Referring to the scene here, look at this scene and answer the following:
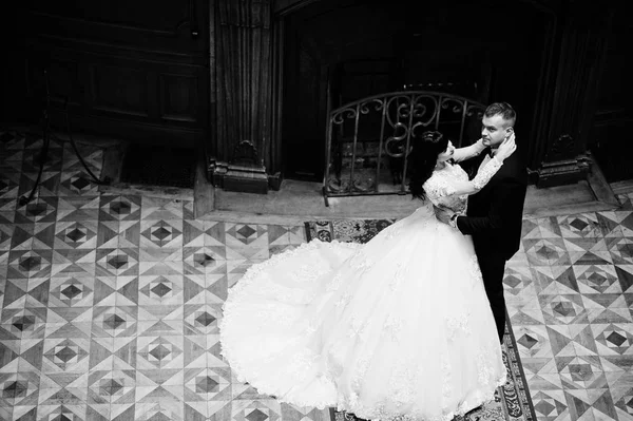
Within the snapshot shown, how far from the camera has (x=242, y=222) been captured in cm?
716

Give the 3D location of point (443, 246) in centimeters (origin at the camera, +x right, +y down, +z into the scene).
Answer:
(64, 18, 557)

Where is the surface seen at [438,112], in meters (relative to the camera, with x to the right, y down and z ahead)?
(0.78, -0.63, 7.11)

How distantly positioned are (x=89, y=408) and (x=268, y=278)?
130 centimetres

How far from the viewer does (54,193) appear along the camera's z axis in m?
7.31

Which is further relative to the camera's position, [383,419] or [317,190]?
[317,190]

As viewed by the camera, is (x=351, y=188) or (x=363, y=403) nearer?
(x=363, y=403)

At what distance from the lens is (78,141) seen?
25.4 ft

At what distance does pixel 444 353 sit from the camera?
5.56 metres

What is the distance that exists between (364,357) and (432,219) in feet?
2.56

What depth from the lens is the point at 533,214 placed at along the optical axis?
7.29m

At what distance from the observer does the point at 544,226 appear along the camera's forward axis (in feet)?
23.7

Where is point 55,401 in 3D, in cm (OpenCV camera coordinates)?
(-140, 102, 592)

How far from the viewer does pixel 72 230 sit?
7.02 meters

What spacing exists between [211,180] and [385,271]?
83.8 inches

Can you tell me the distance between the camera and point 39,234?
6980mm

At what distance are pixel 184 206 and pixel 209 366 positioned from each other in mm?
1466

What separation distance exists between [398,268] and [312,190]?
1970mm

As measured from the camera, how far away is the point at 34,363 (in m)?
6.13

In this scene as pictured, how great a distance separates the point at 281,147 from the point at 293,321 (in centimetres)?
159

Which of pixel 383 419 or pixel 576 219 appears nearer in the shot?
pixel 383 419
